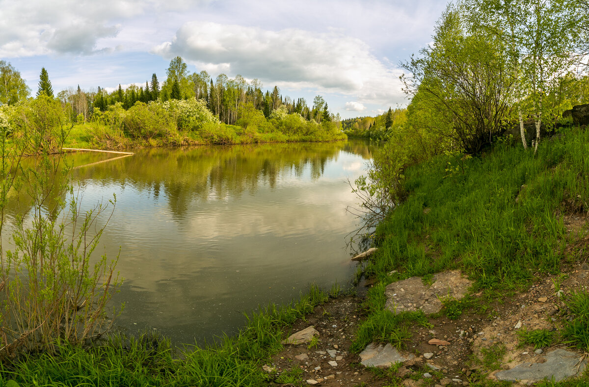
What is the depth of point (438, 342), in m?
5.21
